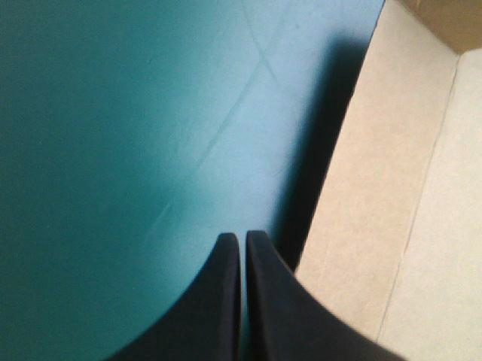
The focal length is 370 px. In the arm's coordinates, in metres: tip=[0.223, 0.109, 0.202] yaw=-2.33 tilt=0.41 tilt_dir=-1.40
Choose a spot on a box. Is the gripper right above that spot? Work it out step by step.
Box: at (376, 188)
Spot straight below the gripper: (191, 204)
Error right in the image ~ 0.136 m
Error up in the image ~ 0.004 m
Image right, in the arm's axes = (cos(yaw), sin(yaw)) = (cos(-2.33), sin(-2.33)) = (-0.688, -0.725)
Image up, in the arm's axes = (-sin(yaw), cos(yaw)) = (0.725, -0.688)
Move = error right * image right + error up * image up = 0.136 * (-0.688, -0.725) + 0.004 * (0.725, -0.688) = (-0.091, -0.101) m
Goal = tip + move = (0.223, 0.109) + (-0.091, -0.101) = (0.132, 0.008) m
Distance to move = sqrt((-0.091)**2 + (-0.101)**2) = 0.136 m
Lined up (within 0.02 m)? 0.136 >= 0.02, so no
